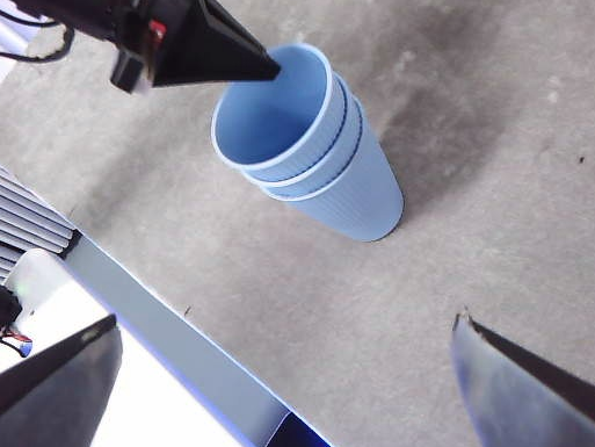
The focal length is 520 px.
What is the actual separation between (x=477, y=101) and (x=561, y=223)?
0.118 metres

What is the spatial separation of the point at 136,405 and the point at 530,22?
1.481ft

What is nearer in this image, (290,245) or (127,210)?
(290,245)

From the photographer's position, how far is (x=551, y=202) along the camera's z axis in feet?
1.165

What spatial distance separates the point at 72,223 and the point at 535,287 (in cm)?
47.2

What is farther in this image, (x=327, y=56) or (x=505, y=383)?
(x=327, y=56)

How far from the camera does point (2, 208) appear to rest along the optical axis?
1.503 m

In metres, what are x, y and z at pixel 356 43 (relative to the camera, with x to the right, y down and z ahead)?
(0.055, -0.168, 0.491)

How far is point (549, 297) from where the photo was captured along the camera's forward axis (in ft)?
1.096

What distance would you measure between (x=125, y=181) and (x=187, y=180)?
0.284 feet

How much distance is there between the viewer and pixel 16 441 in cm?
8.6

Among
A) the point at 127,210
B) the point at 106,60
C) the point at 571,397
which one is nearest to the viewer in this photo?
the point at 571,397

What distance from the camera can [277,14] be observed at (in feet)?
1.825

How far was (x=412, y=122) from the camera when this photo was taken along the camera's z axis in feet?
1.410

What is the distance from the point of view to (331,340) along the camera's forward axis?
0.390 metres

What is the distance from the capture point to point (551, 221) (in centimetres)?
35.1

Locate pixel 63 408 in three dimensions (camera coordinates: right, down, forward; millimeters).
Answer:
(-45, 36, 101)

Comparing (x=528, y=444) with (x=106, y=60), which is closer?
(x=528, y=444)

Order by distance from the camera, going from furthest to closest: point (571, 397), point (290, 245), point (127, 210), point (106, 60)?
point (106, 60) > point (127, 210) > point (290, 245) > point (571, 397)

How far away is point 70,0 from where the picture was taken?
26.3 cm

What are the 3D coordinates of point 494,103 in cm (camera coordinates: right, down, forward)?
(14.9, -9.1, 40.2)

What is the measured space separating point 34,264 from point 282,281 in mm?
325

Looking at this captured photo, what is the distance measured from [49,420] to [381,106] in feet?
1.308
